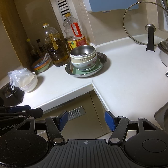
Query: Distance of the cabinet vent at (x=75, y=113) from the lens? A rough figure will do. Say it as you would aloud.
Result: nineteen inches
Query: What's the camera depth reading for the spot at pixel (x=148, y=51)? A rough figure will do. Say it as you would aloud.
Result: twenty inches
Query: I want to know how far the spot at pixel (x=44, y=97) is from the camera. A rough figure will do. Say it as you would aloud.
Result: seventeen inches
Query: I need to know: is the spot at pixel (x=94, y=101) over 10 inches from the camera? Return a boolean.
Result: true
